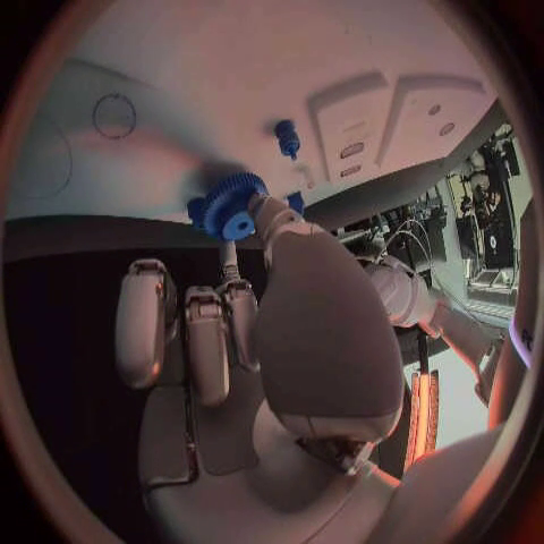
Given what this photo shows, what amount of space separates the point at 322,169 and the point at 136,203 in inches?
7.20

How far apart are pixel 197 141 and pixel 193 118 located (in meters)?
0.015

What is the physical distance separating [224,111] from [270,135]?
0.037m

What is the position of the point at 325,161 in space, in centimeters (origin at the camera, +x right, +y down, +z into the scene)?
(5.5, -8.3, 12.4)

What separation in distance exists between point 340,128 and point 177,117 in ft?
0.345

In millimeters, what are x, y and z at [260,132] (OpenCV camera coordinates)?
(-5, -75, 86)

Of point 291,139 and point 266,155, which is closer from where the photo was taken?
point 291,139

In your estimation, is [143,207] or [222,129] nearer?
[222,129]

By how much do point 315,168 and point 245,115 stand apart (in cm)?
9.5

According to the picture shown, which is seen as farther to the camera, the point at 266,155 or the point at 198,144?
the point at 266,155

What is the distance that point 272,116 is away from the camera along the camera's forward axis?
0.076 metres

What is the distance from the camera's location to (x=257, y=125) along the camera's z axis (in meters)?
0.080

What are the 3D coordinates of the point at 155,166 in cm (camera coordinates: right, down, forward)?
(-7.5, -5.7, 7.6)

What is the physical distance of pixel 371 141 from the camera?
99mm

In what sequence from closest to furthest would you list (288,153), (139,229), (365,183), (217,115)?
(217,115) → (288,153) → (139,229) → (365,183)

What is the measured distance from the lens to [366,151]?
0.113 meters

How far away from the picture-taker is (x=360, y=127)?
8.3 centimetres

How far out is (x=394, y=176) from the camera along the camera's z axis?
0.602 feet

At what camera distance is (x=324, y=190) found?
0.201 m

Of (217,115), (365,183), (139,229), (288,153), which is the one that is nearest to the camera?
(217,115)

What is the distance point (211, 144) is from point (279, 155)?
57mm

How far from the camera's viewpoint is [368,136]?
0.093 meters

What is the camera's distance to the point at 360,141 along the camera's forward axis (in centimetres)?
9.8
